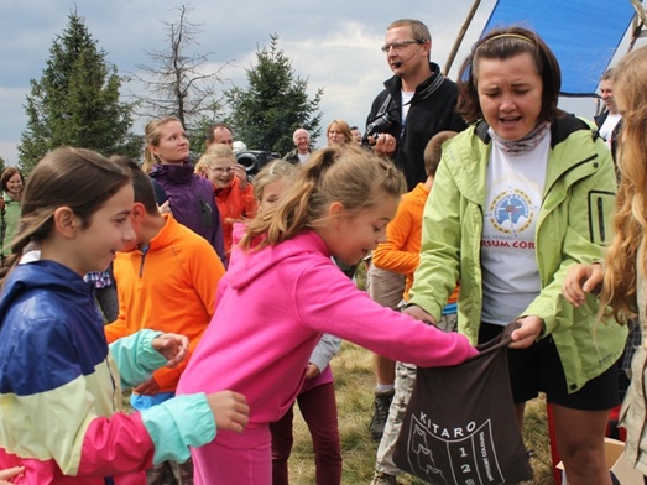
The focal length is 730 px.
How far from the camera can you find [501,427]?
85.0 inches

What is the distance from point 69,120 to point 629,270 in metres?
25.5

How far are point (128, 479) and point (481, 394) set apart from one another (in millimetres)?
1044

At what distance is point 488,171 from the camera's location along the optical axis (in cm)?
260

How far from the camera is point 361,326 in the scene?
6.67 ft

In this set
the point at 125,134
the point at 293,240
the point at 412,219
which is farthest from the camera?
the point at 125,134

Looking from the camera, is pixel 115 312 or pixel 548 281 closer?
pixel 548 281

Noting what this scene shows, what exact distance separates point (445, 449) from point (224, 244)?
168 inches

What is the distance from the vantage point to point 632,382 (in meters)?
2.06

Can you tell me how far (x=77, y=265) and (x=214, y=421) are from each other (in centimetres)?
56

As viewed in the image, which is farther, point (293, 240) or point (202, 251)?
point (202, 251)

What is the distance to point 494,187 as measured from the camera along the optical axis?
2584 millimetres

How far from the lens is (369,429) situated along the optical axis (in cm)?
480

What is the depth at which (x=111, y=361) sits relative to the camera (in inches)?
87.1

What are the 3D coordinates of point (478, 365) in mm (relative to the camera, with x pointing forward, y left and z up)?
(2187, -465, -370)

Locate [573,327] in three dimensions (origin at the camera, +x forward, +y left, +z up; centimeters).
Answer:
(247, -85, -29)

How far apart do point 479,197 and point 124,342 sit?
1302 mm

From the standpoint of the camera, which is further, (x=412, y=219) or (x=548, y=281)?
(x=412, y=219)

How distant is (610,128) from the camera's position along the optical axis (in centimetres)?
601

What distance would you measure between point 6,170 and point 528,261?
28.4ft

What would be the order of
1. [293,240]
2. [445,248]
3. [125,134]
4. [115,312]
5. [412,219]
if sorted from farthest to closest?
1. [125,134]
2. [115,312]
3. [412,219]
4. [445,248]
5. [293,240]

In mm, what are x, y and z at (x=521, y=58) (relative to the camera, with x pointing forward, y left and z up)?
(2377, -648, 602)

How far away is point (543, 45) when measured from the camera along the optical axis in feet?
8.01
